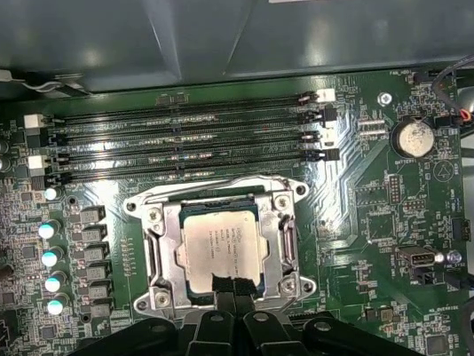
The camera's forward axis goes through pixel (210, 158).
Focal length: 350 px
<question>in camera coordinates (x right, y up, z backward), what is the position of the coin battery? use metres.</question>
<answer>(0.114, 0.011, -0.195)</answer>
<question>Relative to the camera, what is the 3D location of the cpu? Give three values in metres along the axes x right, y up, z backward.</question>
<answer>(0.006, -0.045, -0.191)</answer>
